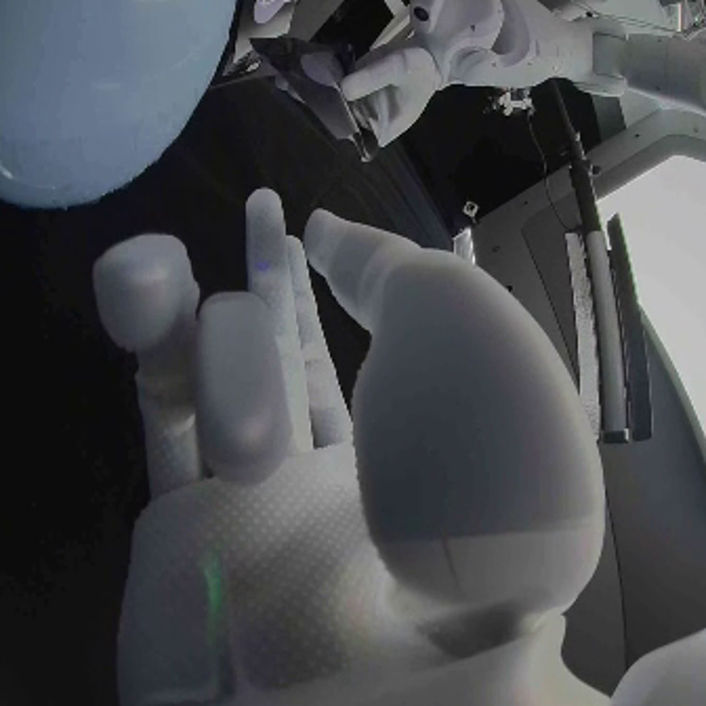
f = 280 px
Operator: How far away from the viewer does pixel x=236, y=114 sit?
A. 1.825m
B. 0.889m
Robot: B
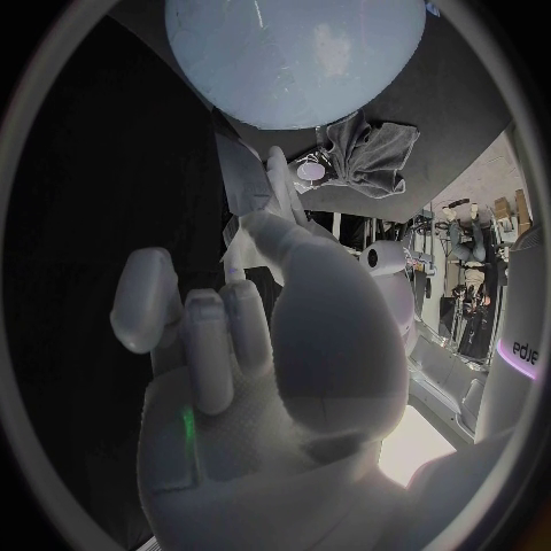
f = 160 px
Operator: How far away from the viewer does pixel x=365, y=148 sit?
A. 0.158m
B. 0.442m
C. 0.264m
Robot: C
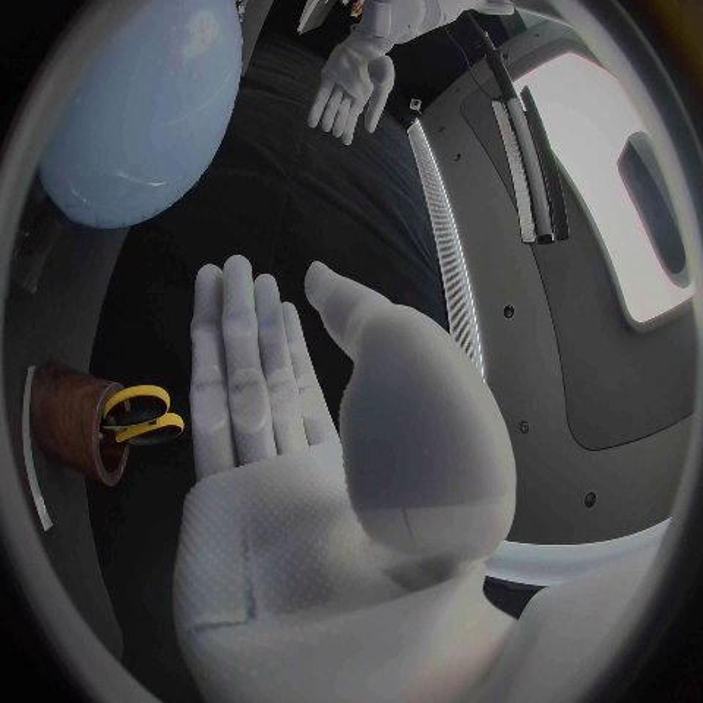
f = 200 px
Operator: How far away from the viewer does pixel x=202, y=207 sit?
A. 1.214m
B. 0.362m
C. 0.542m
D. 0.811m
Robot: C
